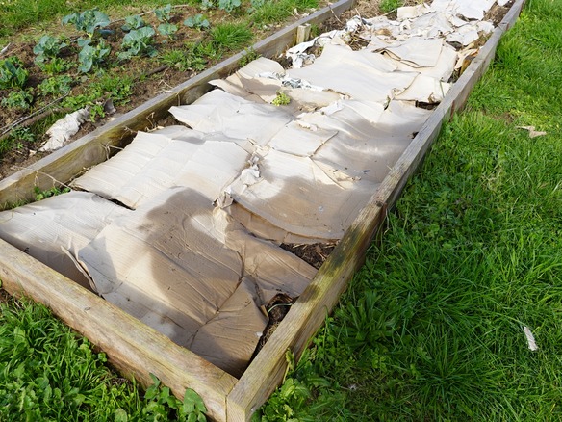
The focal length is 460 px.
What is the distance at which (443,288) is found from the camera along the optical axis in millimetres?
2365

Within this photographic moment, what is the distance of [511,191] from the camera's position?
3057 millimetres

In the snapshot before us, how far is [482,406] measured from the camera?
6.33 ft

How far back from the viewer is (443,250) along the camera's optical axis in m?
2.57

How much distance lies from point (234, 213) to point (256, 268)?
1.30ft

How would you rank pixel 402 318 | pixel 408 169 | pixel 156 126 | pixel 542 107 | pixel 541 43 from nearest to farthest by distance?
pixel 402 318
pixel 408 169
pixel 156 126
pixel 542 107
pixel 541 43

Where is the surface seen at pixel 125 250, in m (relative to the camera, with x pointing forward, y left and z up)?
(2.32, 0.79, -0.20)

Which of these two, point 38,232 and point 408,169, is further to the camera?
point 408,169

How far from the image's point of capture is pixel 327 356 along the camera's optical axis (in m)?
2.07

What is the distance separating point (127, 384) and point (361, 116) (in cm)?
266

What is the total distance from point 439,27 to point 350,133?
285 centimetres

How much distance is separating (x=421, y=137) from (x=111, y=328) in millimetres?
2302

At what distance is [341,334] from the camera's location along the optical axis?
2.13 m

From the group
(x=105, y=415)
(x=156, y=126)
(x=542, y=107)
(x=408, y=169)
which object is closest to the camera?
(x=105, y=415)

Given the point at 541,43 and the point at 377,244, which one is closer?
the point at 377,244

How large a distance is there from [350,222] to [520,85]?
9.62 feet

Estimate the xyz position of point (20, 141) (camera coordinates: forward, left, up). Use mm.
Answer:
(3257, 1864, 499)

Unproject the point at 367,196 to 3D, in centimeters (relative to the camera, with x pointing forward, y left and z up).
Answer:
(280, -52, 9)

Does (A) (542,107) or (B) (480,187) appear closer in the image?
(B) (480,187)

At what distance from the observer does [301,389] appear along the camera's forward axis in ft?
5.88

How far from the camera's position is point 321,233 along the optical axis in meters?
2.61

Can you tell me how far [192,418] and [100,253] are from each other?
102 cm

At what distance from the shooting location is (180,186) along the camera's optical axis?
2762mm
